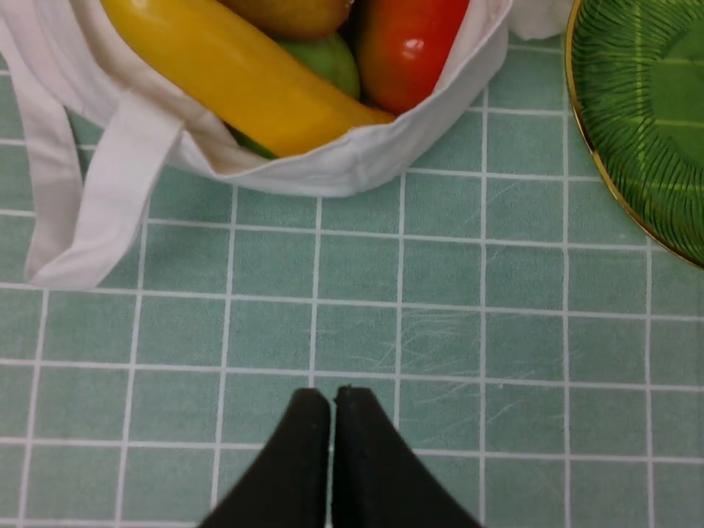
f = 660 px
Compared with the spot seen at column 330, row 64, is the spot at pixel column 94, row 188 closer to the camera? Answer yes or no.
Yes
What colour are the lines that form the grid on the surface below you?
The grid lines are white.
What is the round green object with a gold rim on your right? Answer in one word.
Plate
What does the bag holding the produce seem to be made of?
Cloth, perhaps cotton canvas
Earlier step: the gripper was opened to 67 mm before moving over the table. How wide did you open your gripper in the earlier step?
I opened the gripper to 67 mm.
